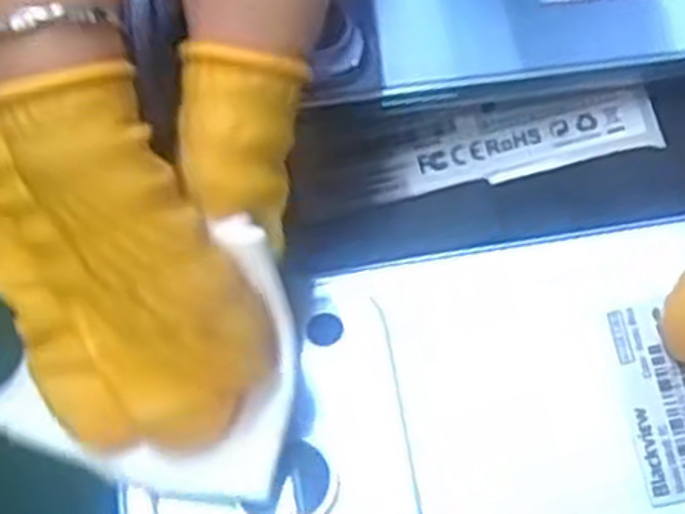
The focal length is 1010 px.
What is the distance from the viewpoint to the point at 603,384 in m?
0.181

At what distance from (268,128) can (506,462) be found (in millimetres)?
70

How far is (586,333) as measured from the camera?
186mm

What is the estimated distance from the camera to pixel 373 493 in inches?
6.94

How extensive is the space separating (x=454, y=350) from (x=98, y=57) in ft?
0.265

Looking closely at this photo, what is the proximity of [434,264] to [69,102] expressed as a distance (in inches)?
2.99

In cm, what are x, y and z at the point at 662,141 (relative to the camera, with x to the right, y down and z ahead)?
(7.2, -2.7, 22.2)

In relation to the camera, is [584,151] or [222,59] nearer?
[222,59]

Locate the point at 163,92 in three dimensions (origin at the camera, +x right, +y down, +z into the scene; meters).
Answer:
(-0.027, -0.026, 0.171)

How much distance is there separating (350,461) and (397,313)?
29 mm

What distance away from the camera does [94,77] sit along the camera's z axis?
5.69 inches

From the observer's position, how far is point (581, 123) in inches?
9.00

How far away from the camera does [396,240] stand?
0.221 m

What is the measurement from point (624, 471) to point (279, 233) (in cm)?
7.2

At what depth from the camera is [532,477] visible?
0.577 feet

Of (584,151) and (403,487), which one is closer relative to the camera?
(403,487)

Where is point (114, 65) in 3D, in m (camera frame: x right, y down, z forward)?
(-0.029, -0.025, 0.146)

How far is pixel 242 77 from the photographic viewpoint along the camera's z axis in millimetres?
166

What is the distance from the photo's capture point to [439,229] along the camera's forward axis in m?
0.222

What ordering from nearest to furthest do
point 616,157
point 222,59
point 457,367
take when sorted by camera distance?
point 222,59 → point 457,367 → point 616,157

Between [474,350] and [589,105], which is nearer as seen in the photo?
[474,350]

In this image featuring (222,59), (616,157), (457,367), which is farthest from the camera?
(616,157)

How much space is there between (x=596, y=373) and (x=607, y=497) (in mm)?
23
